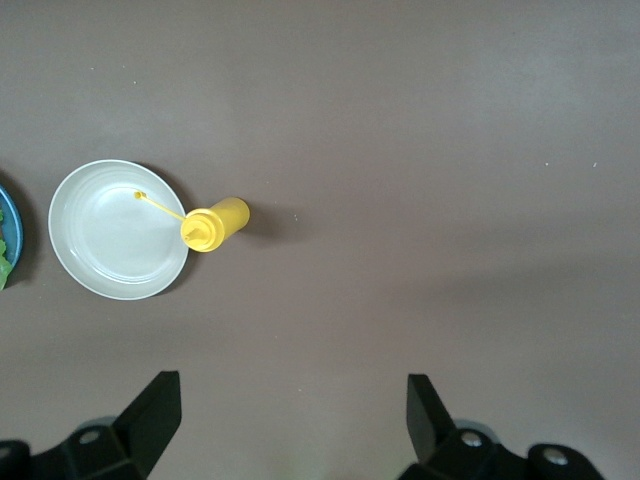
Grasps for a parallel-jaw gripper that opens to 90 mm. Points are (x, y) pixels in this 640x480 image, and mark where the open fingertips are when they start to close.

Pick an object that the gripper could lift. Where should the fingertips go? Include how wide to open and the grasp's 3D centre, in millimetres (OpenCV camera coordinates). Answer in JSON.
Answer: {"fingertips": [[191, 201], [223, 254]], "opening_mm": 68, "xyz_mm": [-128, -15, 430]}

